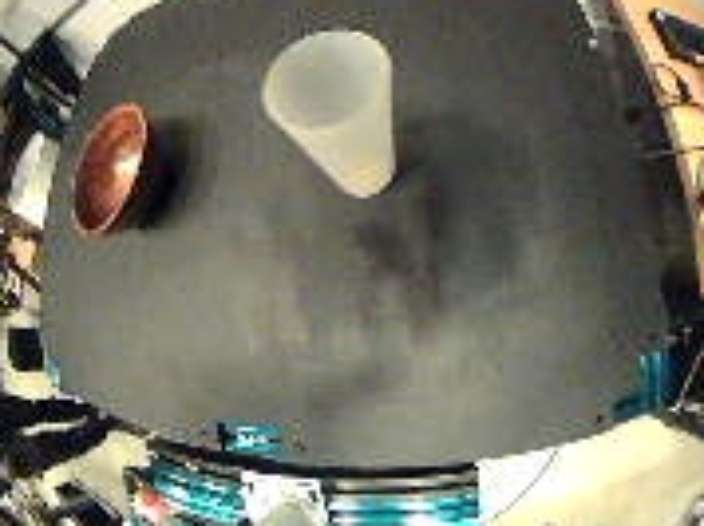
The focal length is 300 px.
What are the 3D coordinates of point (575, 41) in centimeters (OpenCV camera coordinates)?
(34.4, -35.6, 31.5)

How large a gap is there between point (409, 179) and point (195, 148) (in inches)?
13.05

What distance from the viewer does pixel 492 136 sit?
1.084 ft

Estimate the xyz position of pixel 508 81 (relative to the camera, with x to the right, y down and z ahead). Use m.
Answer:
(0.207, -0.252, 0.333)

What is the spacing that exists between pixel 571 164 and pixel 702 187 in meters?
0.287

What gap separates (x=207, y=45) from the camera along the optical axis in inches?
18.65

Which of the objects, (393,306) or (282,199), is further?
(282,199)

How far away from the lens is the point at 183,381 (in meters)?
0.387

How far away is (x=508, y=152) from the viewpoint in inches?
12.74

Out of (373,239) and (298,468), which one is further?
(298,468)

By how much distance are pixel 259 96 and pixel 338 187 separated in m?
0.207

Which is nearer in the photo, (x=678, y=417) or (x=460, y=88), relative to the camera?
(x=460, y=88)

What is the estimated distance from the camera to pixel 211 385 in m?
0.377

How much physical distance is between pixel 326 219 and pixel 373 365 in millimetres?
175

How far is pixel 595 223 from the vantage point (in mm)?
288

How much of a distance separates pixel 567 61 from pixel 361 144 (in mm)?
391

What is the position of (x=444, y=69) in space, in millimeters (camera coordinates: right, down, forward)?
(119, -270, 355)

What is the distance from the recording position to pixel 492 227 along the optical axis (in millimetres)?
319

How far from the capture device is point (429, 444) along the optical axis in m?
0.309

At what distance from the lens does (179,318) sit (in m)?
0.399

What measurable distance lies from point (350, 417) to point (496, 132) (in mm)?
387
